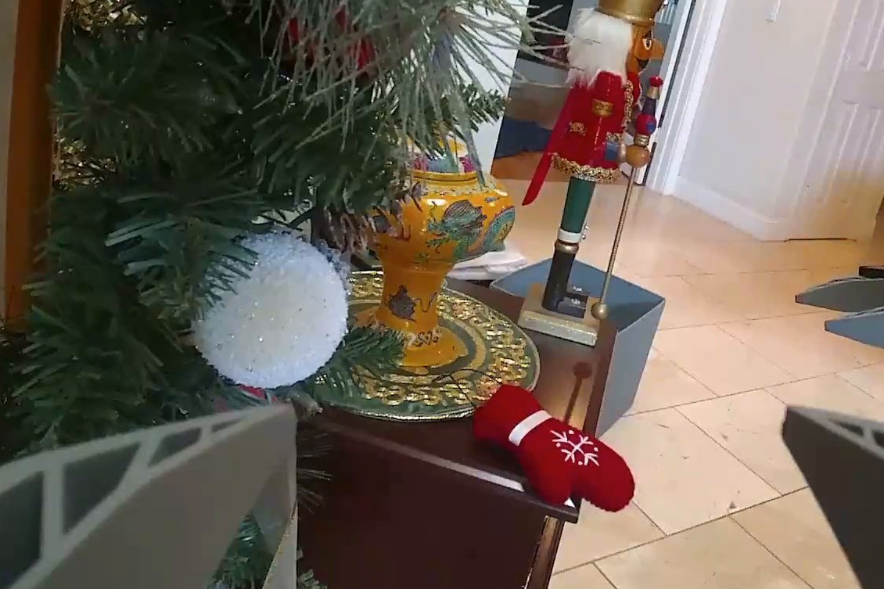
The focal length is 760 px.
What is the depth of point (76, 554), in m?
0.067
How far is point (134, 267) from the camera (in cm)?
24.7
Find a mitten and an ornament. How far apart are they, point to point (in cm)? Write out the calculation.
Mitten: pixel (564, 464), depth ~ 52.2 cm
Ornament: pixel (271, 329), depth ~ 31.6 cm
Offset in the image plane ~ 18.2 cm
Depth offset = 52.2 - 31.6 = 20.6 cm
Straight-line distance = sqrt(offset in the image plane**2 + depth offset**2) = sqrt(18.2**2 + 20.6**2) = 27.5 cm
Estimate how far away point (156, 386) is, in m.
0.288
